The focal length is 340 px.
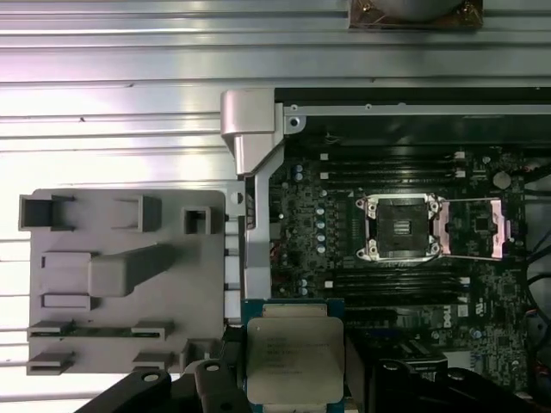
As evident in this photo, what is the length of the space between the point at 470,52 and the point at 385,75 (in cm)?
10.9

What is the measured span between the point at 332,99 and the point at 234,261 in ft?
0.751

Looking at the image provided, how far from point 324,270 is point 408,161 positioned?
154mm

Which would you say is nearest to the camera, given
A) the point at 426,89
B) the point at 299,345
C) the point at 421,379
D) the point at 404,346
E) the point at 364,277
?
the point at 421,379

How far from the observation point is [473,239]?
381mm

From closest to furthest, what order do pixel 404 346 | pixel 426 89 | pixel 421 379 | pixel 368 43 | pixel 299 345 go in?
pixel 421 379, pixel 299 345, pixel 426 89, pixel 404 346, pixel 368 43

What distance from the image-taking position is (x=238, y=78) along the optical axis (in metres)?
0.395

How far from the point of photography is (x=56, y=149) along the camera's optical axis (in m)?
0.390

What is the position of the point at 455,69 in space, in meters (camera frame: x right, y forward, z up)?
(0.216, 0.404, 0.170)

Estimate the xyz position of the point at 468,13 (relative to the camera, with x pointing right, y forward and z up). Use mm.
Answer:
(230, 398, 234)

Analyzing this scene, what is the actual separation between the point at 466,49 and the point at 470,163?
0.465ft

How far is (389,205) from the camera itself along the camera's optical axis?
0.377m

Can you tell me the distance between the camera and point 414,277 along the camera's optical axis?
14.86 inches

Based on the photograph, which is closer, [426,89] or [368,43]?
[426,89]

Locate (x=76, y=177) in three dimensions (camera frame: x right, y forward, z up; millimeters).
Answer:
(-228, 389, 39)

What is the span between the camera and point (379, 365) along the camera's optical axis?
116mm

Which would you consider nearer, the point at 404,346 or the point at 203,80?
the point at 404,346

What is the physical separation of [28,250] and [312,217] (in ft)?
1.068

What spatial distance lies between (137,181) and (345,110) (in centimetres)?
26.4

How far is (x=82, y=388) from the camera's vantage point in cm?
38.6

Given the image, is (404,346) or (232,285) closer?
(404,346)

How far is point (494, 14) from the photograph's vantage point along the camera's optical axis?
40.5 centimetres

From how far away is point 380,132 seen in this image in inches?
12.49
